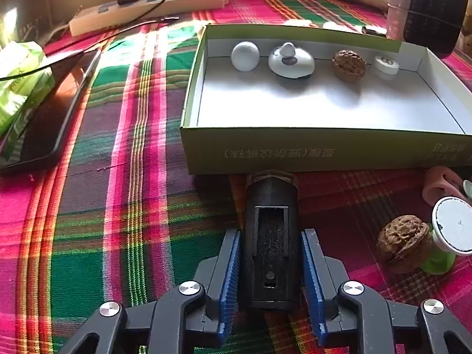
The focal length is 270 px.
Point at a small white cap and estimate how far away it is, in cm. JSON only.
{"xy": [384, 64], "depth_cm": 22.6}
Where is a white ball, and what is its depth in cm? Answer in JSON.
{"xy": [245, 56], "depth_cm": 21.3}
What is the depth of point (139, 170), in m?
0.150
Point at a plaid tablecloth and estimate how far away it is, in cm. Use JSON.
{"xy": [97, 221], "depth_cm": 12.5}
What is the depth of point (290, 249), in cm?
10.8
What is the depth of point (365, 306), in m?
0.070
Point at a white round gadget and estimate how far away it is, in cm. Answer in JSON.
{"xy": [291, 61], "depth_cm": 20.8}
